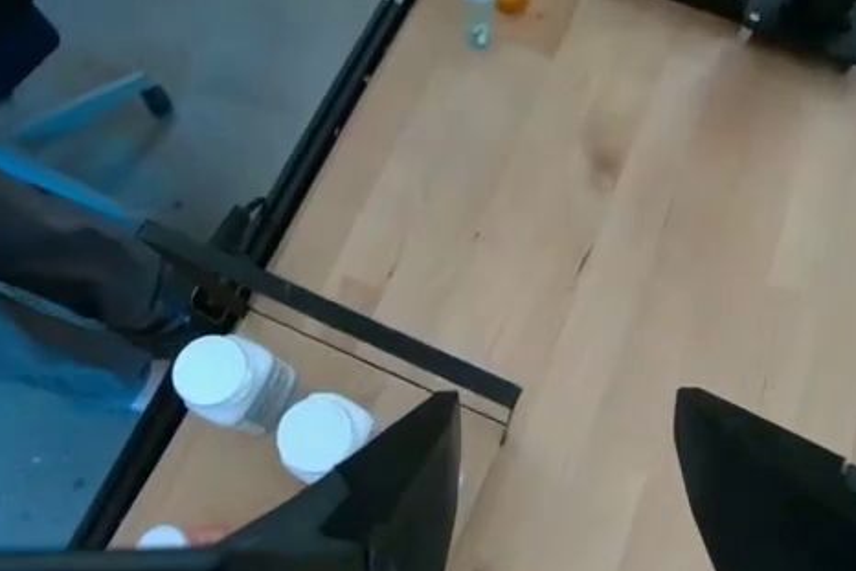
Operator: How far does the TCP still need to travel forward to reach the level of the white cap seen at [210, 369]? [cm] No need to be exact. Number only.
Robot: 19
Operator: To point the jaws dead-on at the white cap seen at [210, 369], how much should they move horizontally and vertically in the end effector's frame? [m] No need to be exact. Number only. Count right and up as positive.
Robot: [-0.17, -0.08]
